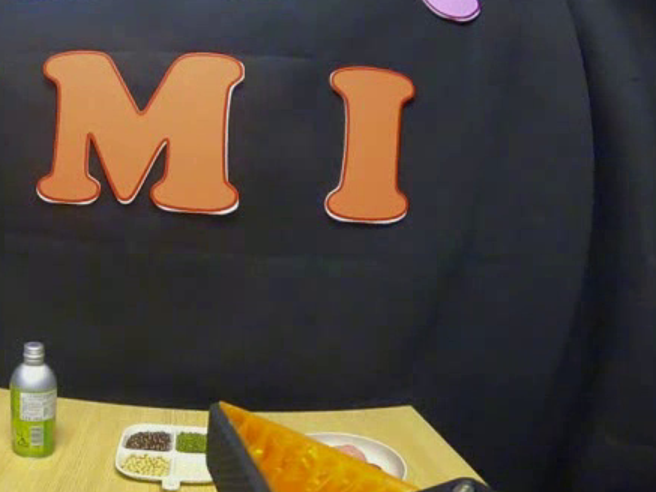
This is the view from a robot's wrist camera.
How far apart are the green bottle at <35, 401> and point <362, 122> in real space, point to point, in millimeters?
Answer: 760 mm.
More than 300 mm between the camera and the green bottle at <35, 401>?
Answer: Yes.
Relative to point <144, 261>, how far back does point <479, 57> sit, in millimeters?
Answer: 142 mm.
Estimate the distance between the camera and point <502, 128>. Use millimeters.
Answer: 987 mm.
Could you estimate how far point <117, 299> is from the camera, in millimeters?
Answer: 828 mm.
i need the depth for point <362, 122>
Use millimeters.
Answer: 908 mm.
Estimate how far point <117, 299> lies from point <111, 329> in the physical scene. Use millimeters.
Answer: 68 mm.
Say the depth of point <111, 329>. Use millimeters.
Answer: 831 mm.
